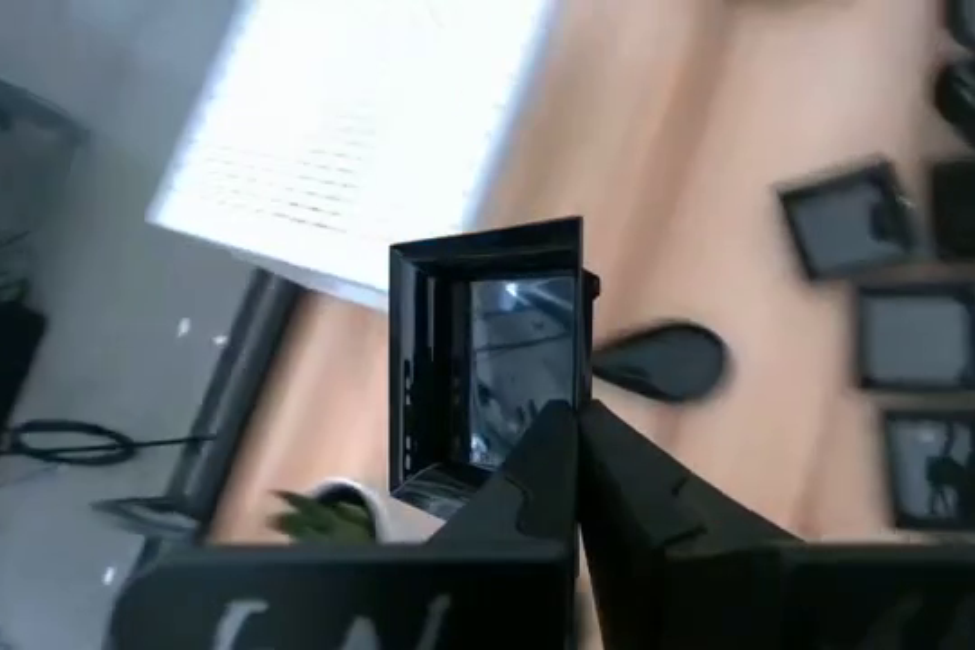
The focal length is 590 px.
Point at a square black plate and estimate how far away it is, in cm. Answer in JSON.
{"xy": [923, 322], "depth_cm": 30.1}
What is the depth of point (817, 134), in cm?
35.4
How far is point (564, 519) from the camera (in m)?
0.06
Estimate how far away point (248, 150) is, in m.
0.33
